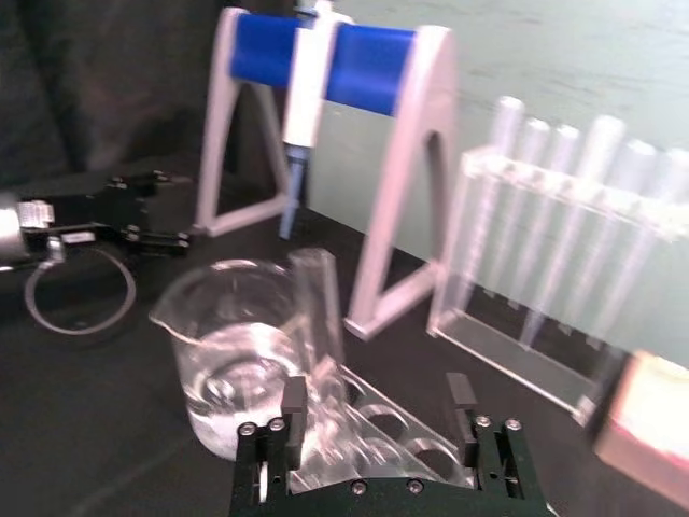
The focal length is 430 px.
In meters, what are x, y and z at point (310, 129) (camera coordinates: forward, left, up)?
(0.411, 0.032, 0.126)

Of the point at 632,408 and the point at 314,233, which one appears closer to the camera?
the point at 632,408

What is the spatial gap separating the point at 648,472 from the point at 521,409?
0.092 metres

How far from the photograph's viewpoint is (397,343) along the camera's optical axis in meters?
0.423

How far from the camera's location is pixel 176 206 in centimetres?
65.8

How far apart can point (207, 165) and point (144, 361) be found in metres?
0.273

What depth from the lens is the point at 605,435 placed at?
0.318 metres

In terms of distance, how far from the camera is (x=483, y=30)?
0.678 meters

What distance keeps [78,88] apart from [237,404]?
67.7cm

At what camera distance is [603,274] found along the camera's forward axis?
0.706 m

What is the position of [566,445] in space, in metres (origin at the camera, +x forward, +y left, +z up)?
(0.332, -0.176, -0.147)

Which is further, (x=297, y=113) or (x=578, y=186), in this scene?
(x=297, y=113)

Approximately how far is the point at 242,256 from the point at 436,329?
0.269 meters

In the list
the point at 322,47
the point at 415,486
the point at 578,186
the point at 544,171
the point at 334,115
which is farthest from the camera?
the point at 334,115

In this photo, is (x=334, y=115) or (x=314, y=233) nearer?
(x=314, y=233)

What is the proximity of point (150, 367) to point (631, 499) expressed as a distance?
395mm

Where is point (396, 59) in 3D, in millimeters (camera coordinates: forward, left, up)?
(358, -45, 169)

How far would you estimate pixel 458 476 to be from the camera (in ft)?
0.990

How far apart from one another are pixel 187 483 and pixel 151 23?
0.736 m

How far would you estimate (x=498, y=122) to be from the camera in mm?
330

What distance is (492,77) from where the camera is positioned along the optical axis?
0.697m

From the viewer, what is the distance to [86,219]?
1.222ft

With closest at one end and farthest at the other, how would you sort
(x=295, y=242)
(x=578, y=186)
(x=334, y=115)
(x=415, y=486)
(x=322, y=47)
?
(x=415, y=486) < (x=578, y=186) < (x=322, y=47) < (x=295, y=242) < (x=334, y=115)
